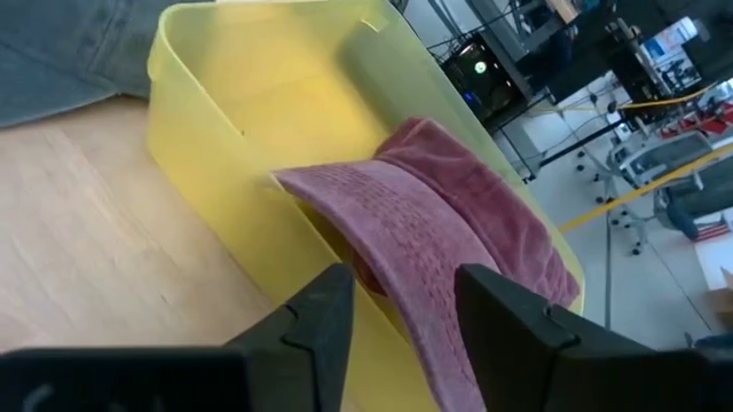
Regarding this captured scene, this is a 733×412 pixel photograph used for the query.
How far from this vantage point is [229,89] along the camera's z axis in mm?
209

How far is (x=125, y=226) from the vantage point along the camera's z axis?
0.501 ft

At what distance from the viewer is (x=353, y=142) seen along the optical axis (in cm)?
27.3

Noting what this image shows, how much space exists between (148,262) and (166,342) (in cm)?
3.3

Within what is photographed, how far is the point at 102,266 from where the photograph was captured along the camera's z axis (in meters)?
0.142

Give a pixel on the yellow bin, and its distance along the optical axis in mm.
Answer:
(246, 115), 220 mm

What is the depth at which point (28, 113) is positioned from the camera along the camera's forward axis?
14.5 cm

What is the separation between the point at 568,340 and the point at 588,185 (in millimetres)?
4388

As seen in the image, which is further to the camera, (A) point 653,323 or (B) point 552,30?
(A) point 653,323

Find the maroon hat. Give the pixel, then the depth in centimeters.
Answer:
(458, 218), 16.8 centimeters

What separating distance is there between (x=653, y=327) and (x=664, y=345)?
172 millimetres

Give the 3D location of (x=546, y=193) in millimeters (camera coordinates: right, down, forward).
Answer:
(1445, -104, 2995)

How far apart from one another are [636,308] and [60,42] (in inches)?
160.02

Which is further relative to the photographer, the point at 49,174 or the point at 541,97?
the point at 541,97

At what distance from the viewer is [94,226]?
5.73 inches

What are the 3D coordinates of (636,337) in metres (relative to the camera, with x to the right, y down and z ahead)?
(2.139, 1.041, 2.935)

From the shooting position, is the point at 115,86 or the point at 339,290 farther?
the point at 115,86

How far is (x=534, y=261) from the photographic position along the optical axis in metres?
0.184

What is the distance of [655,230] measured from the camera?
14.390ft
